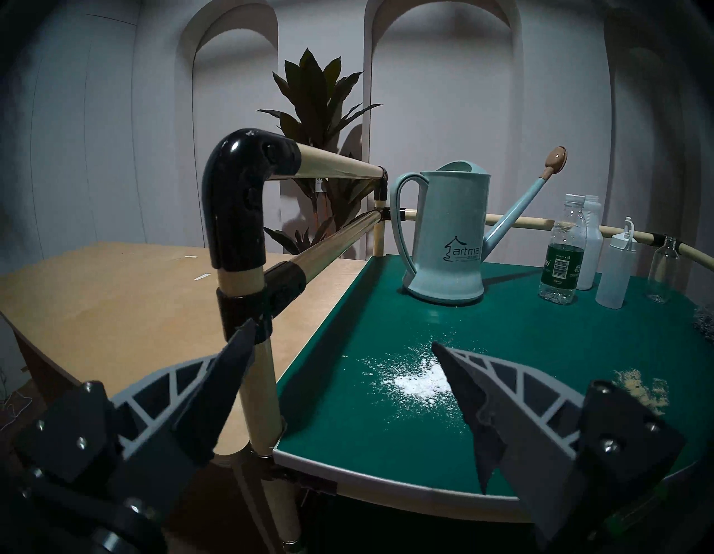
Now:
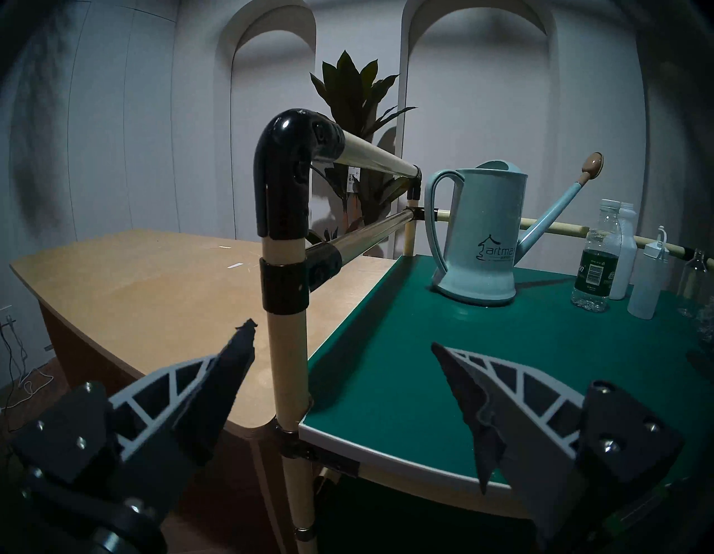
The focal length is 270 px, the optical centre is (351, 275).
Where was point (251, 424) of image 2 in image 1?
[227, 450]
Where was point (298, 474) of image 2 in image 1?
[278, 493]
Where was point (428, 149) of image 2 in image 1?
[395, 146]
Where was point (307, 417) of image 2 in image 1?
[281, 442]
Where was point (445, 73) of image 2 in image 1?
[409, 69]
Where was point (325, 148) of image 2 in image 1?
[279, 167]
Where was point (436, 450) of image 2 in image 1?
[411, 464]
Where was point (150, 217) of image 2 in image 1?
[114, 227]
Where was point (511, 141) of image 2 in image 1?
[475, 135]
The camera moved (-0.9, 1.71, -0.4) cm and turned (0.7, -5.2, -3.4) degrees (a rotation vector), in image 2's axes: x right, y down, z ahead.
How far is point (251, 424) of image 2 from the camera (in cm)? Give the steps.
Match in image 1: (227, 450)
Lens distortion: too large to triangulate
Depth by eye ≈ 22.4 cm
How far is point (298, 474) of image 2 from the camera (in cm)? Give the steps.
Match in image 1: (278, 493)
Lens distortion: too large to triangulate
Depth by eye ≈ 23.5 cm
